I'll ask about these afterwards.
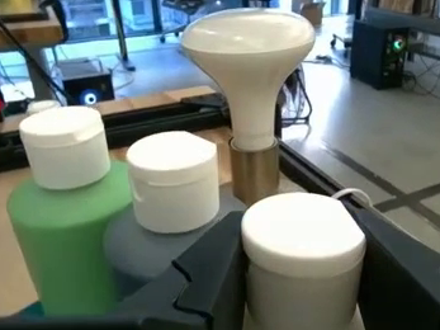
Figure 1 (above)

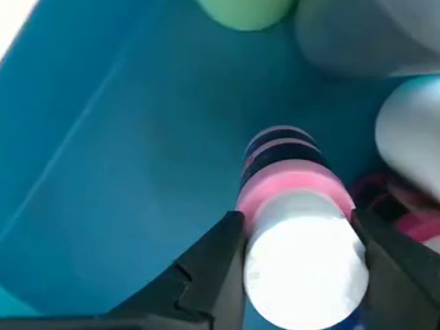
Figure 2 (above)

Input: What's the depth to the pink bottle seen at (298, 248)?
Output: 81 mm.
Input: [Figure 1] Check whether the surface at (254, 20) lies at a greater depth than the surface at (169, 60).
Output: No.
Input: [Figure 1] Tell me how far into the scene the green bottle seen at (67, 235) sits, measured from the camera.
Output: 148 mm.
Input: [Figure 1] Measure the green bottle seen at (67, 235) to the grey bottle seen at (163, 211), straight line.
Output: 46 mm.
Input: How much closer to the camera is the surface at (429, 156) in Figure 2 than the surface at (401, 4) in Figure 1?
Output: 3116 mm.
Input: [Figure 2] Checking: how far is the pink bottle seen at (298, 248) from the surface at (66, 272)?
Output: 177 mm.
